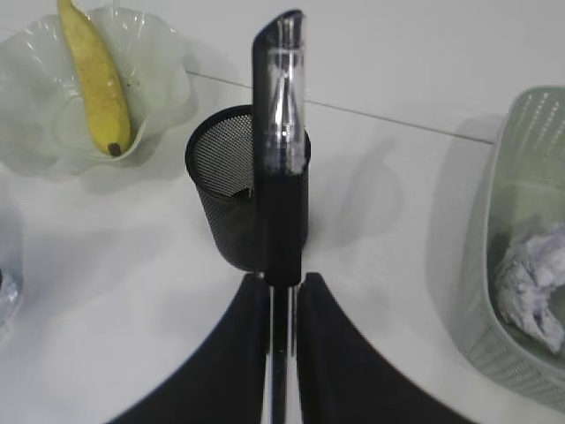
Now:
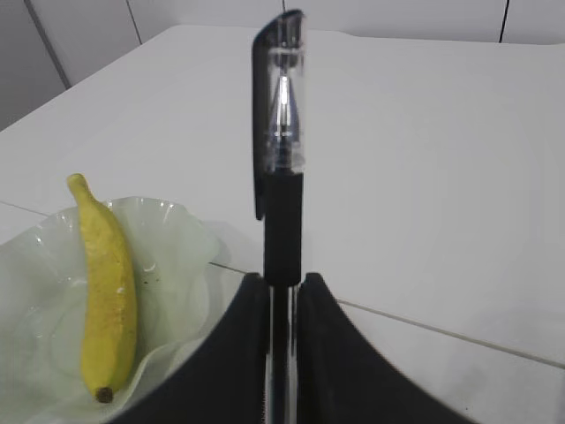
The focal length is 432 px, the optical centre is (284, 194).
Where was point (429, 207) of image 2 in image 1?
[371, 27]
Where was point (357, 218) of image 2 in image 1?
[309, 36]
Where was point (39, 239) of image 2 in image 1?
[28, 43]
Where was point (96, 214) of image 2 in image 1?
[78, 19]
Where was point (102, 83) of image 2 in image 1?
out of view
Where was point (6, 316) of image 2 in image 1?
[11, 106]
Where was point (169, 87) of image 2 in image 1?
out of view
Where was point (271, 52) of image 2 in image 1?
moved
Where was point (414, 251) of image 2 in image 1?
[354, 61]
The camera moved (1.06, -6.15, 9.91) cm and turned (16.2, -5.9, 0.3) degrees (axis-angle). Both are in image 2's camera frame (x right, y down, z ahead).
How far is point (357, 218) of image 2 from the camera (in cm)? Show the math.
Same point in image 1: (309, 36)
Lens distortion: small
Corrected for the turn = (309, 36) rotated by (-16.2, 5.9, -0.3) degrees = (351, 164)
Parallax in y = 164 − 218 = -54 px
Pixels from centre = 164 − 194 = -30 px
Depth = (focal length × move down − pixels from centre × move ahead) / parallax = (432 × (-6.15) − (-30) × 9.91) / (-54) = (-2656.8 − (-297.3)) / (-54) = -2359.5 / (-54) = 43.7 cm
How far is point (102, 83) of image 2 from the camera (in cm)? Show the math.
Same point in image 1: out of view, so can't triangulate
Depth ≈ 81.3 cm
